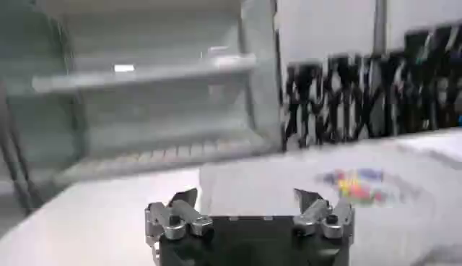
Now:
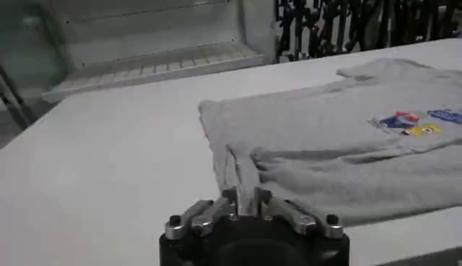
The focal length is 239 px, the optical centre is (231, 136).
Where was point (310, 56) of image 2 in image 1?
[317, 138]
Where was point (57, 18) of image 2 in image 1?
[84, 107]
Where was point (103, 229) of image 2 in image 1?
out of view
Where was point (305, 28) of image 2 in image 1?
[311, 114]
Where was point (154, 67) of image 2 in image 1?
[164, 152]
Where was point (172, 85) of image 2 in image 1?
[175, 177]
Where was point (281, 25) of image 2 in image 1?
[286, 112]
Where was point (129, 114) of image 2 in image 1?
[125, 212]
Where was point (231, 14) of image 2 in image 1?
[240, 102]
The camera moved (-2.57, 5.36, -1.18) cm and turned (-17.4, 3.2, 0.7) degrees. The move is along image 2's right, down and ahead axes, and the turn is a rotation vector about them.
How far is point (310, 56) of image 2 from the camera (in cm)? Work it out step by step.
In image 1: (317, 138)
Lens distortion: small
With the camera's turn undone = (317, 138) rotated by (17.4, -3.2, -0.7) degrees = (305, 63)
Shift in y = 63 − 56 = 7 px, too small to triangulate
Depth by eye ≈ 116.6 cm
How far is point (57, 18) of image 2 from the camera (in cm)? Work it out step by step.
In image 1: (84, 107)
Lens distortion: small
With the camera's turn undone = (84, 107) rotated by (17.4, -3.2, -0.7) degrees = (49, 27)
Shift in y = 27 − 18 = 9 px, too small to triangulate
Depth by eye ≈ 111.8 cm
